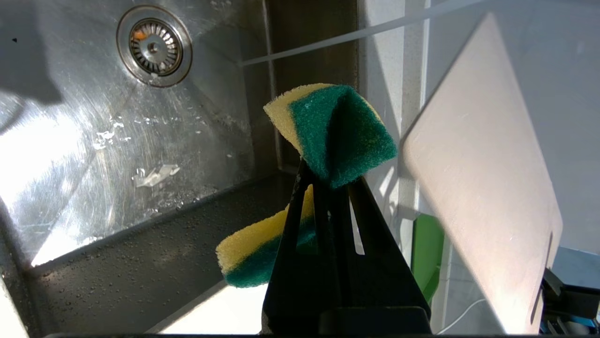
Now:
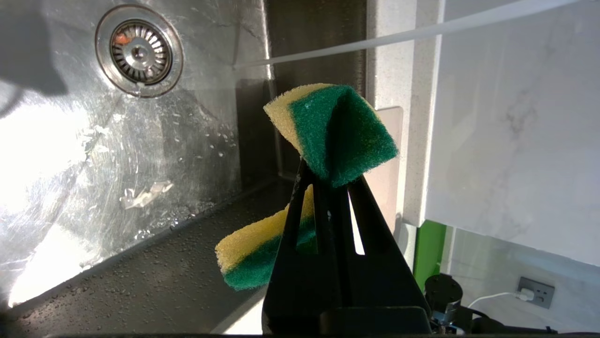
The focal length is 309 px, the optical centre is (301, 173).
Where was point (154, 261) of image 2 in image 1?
[161, 235]
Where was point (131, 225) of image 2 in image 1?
[141, 203]
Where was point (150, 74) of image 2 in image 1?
[162, 67]
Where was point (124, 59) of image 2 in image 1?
[141, 53]
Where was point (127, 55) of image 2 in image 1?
[143, 49]
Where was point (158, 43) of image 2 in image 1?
[171, 40]
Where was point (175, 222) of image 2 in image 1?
[181, 204]
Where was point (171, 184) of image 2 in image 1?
[178, 168]
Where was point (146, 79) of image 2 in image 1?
[159, 71]
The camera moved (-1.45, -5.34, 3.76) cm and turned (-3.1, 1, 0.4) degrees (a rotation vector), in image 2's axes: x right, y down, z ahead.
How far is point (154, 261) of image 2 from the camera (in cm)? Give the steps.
Match in image 1: (161, 235)
Lens distortion: small
With the camera's turn undone = (161, 235) rotated by (3.1, -1, -0.4) degrees = (156, 219)
Shift in y = 219 - 261 = -42 px
Pixels from centre = 219 - 173 = 46 px
Depth = (focal length × move down - pixels from centre × move ahead) / shift = (309 × (-5.34) - 46 × 3.76) / (-42) = (-1650.06 - 172.96) / (-42) = -1823.02 / (-42) = 43.4 cm
